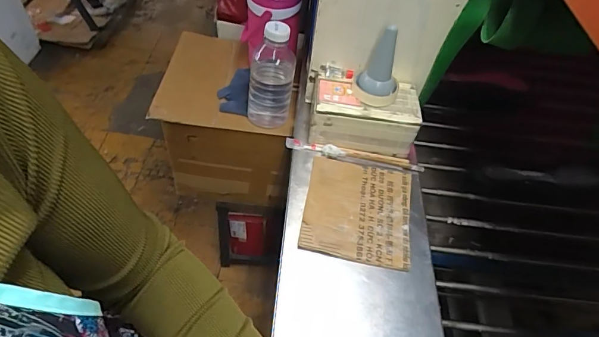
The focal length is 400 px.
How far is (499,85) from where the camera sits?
3.083ft

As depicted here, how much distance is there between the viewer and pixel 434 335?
556 mm

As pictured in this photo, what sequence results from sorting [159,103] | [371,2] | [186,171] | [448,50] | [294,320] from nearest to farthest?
[294,320] → [371,2] → [448,50] → [159,103] → [186,171]

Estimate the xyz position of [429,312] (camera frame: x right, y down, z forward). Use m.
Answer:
(0.187, 0.208, 0.574)

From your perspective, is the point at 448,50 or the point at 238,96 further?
the point at 238,96

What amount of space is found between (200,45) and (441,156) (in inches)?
26.92

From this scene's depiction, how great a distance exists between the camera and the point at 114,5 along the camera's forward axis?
236.8cm

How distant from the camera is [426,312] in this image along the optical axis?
574 mm

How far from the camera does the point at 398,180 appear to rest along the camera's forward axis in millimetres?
725

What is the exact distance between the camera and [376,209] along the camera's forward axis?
0.674 metres

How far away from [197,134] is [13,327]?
76.6 cm

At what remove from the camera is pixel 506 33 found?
23.77 inches

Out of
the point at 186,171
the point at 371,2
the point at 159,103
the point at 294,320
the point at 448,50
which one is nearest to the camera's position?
the point at 294,320

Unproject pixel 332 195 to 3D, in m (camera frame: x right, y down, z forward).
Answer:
(0.056, 0.046, 0.675)

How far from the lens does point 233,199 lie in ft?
3.615

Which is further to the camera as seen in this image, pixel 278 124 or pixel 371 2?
pixel 278 124

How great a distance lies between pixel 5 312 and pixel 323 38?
65.6 centimetres

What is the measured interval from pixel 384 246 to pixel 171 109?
0.552 metres

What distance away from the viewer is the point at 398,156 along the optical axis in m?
0.765

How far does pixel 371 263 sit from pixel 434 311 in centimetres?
11.0

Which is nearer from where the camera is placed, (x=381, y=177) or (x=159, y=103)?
(x=381, y=177)

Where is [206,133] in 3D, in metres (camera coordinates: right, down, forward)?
(-0.211, -0.079, 0.906)

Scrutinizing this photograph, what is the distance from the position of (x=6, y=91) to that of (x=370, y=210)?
1.832 ft
